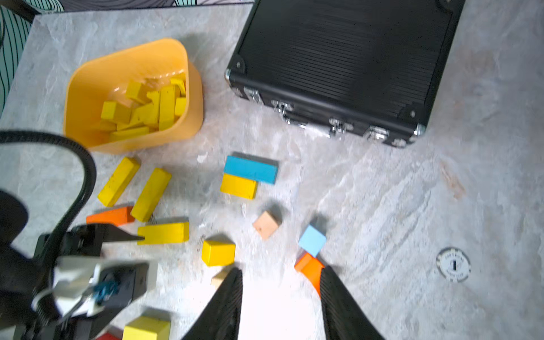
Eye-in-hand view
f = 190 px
Query: How big is the sideways gap from the hand to the blue bar at pixel column 248, row 169, and which way?
A) left 0.047 m
B) right 0.047 m
Result: A
Query: how far the long yellow block at pixel column 157, row 182 from gripper fingers
A) 0.215 m
B) 0.328 m
C) 0.500 m
D) 0.764 m
Result: B
Query: What distance along the pointing axis separates the jaws from the blue bar at pixel column 248, row 169?
A) 0.224 m
B) 0.340 m
C) 0.148 m
Result: A
Query: Is the orange bar at pixel column 118, row 216 positioned to the left or right of the gripper in this frame?
A) left
B) right
Result: A
Query: How far in front of the tool tip does the orange bar at pixel column 118, row 216 sit along the gripper's pointing direction, ignoring sideways offset?
A) 0.095 m
B) 0.044 m
C) 0.207 m
D) 0.453 m
Result: C
